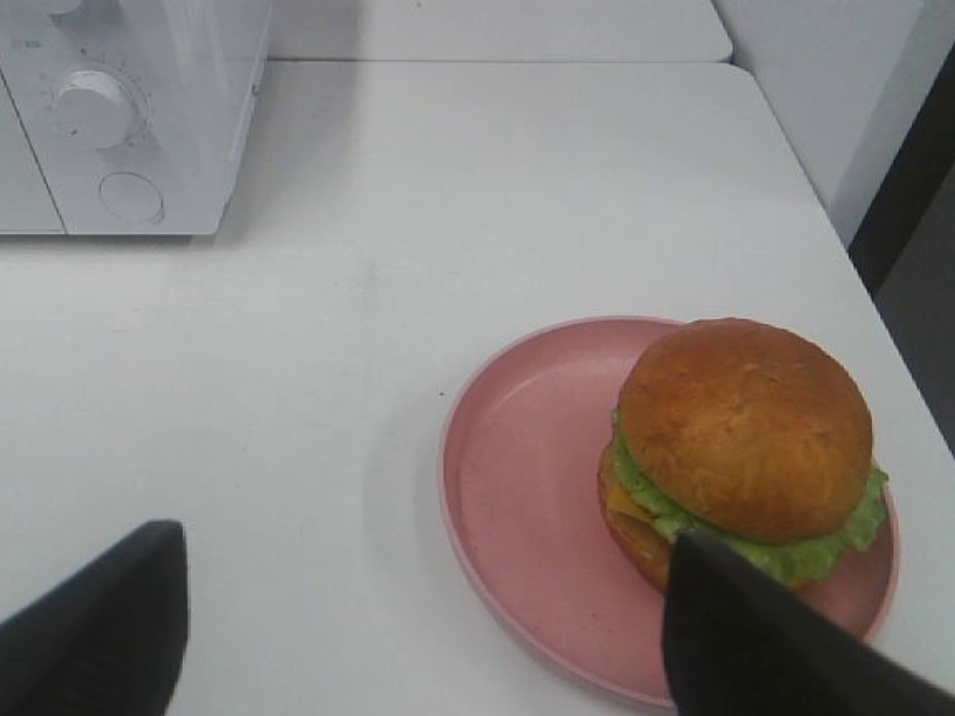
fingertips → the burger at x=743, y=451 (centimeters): 23.4
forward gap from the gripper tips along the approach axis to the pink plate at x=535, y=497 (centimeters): 25.2
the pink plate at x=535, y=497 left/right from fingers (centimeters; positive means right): +5.3
